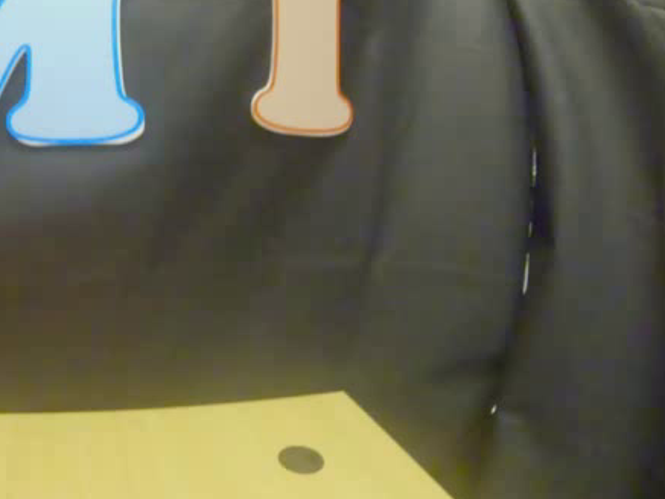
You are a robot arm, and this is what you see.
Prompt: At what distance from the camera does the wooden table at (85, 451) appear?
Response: 43.9 cm

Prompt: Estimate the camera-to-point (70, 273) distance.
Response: 50.0 cm

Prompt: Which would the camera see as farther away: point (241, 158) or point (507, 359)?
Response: point (507, 359)

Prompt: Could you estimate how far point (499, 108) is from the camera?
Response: 69.8 cm

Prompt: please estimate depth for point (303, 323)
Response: 67.6 cm

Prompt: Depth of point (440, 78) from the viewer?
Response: 68.1 cm

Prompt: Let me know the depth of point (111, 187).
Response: 50.9 cm

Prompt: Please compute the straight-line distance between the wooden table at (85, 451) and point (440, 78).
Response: 73.1 cm

